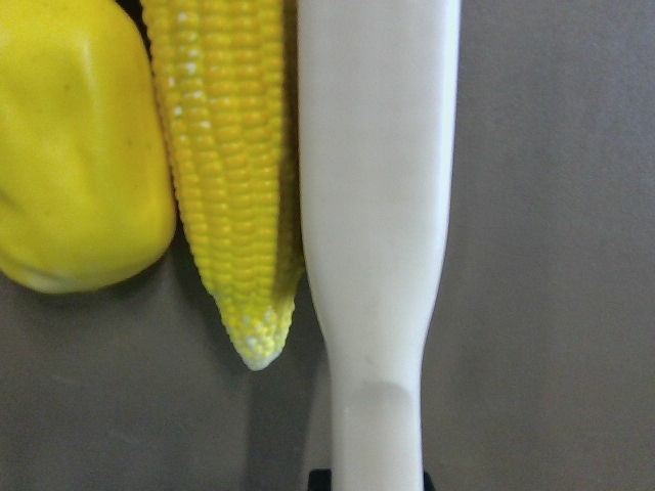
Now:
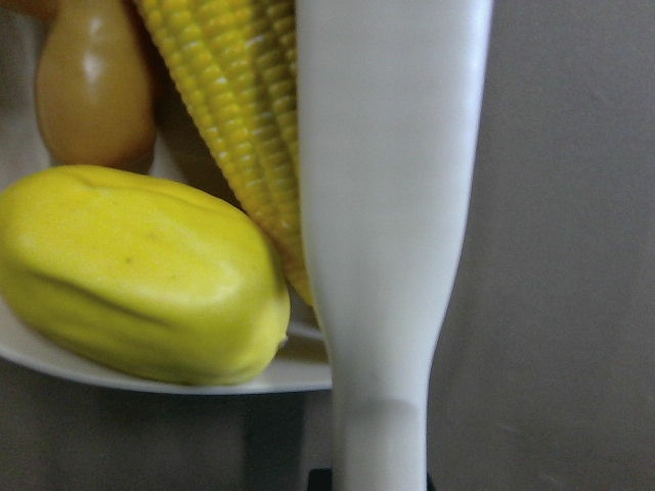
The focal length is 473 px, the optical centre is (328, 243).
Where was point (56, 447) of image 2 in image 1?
out of view
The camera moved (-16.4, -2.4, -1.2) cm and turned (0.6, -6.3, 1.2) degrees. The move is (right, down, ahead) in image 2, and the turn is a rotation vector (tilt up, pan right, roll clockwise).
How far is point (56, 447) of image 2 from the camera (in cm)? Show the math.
In image 1: out of view, so can't triangulate
Depth ≈ 21.8 cm
